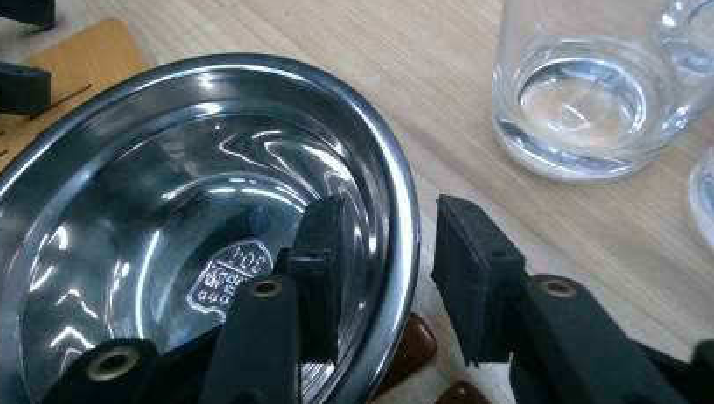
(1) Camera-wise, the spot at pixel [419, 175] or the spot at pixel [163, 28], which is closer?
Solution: spot at pixel [419, 175]
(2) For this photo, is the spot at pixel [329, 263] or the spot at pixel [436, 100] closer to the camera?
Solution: spot at pixel [329, 263]
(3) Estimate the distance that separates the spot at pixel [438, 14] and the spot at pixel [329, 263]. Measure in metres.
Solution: 0.167
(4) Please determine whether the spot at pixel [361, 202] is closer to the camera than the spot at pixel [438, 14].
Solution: yes
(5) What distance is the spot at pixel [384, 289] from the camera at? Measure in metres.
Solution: 0.089
